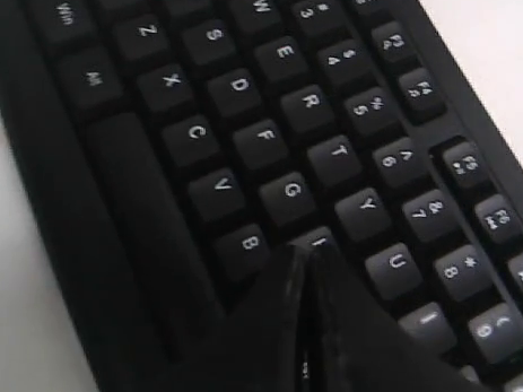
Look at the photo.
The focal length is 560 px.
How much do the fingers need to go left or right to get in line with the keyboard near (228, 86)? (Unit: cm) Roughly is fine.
2 left

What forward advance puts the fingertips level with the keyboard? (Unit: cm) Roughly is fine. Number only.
8

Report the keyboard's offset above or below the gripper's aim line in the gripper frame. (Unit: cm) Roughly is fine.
3 up

